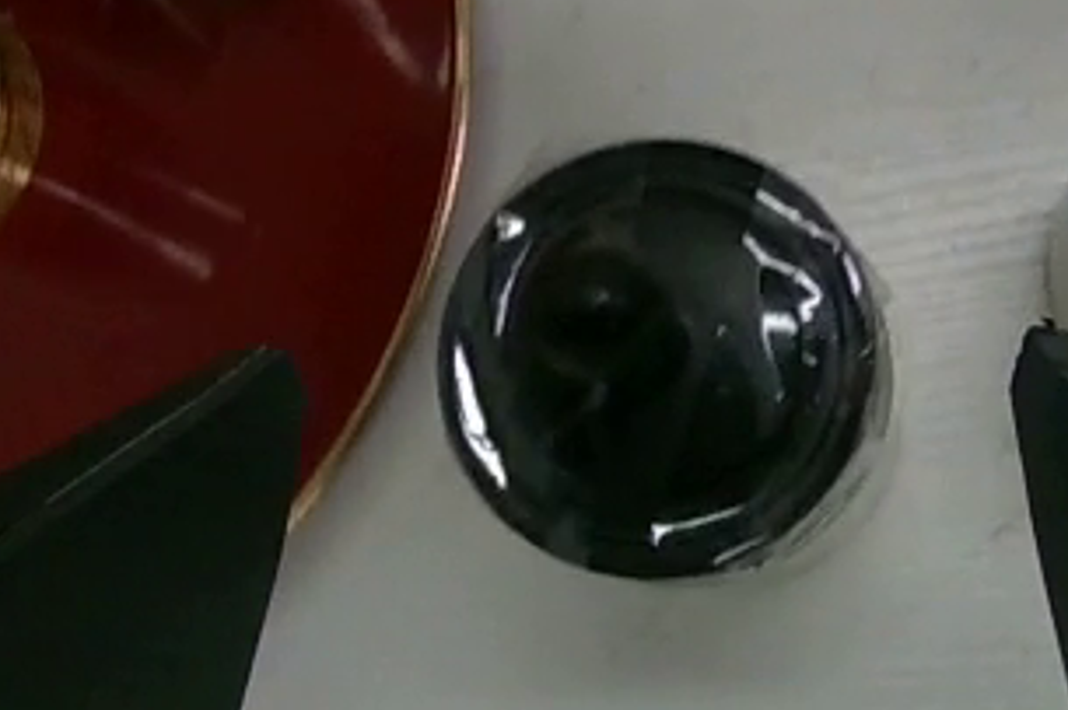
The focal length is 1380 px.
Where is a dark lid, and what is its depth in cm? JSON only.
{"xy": [660, 355], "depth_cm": 16.8}
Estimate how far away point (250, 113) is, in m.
0.325
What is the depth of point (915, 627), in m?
0.279
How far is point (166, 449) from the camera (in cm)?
11.2
